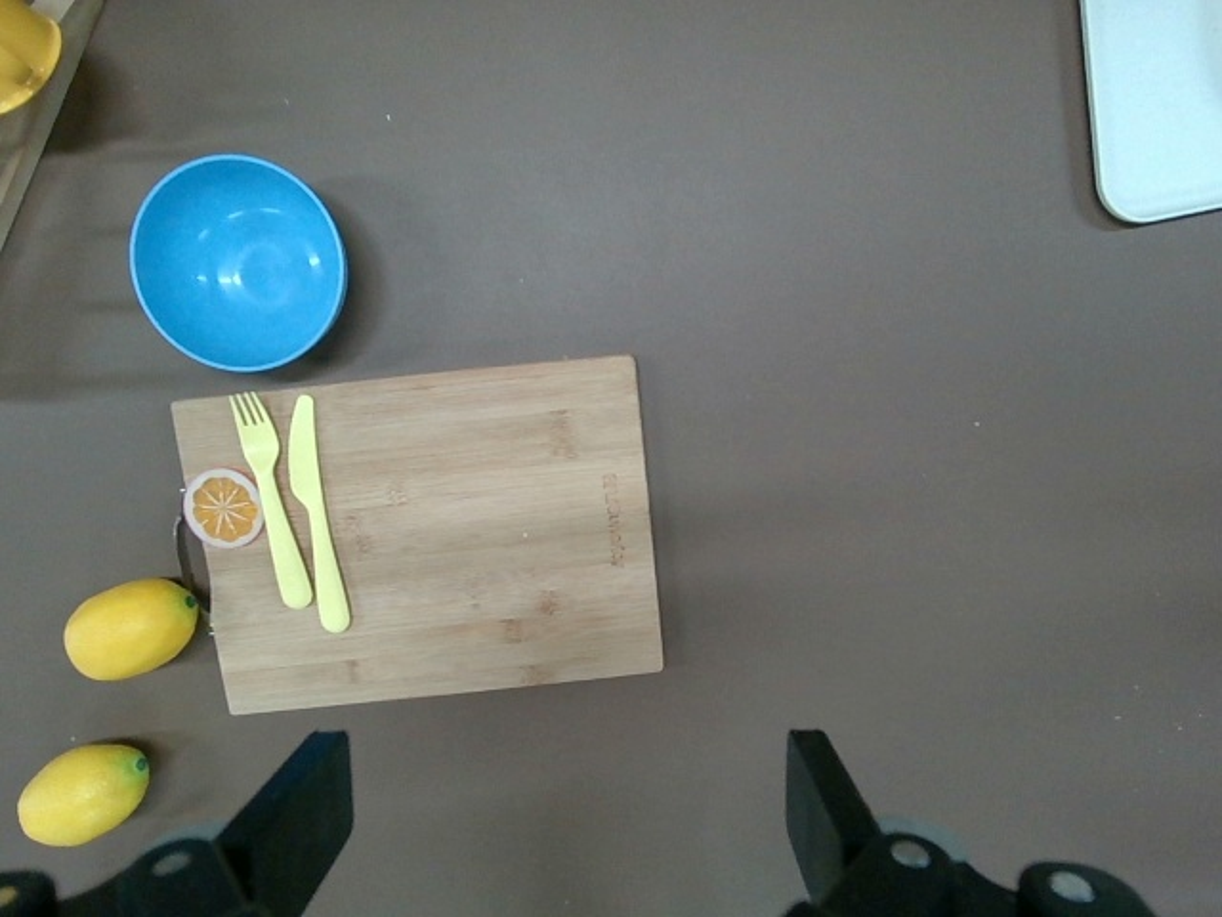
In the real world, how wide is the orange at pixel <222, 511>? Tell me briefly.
The width across the orange at pixel <222, 511> works out to 55 mm.
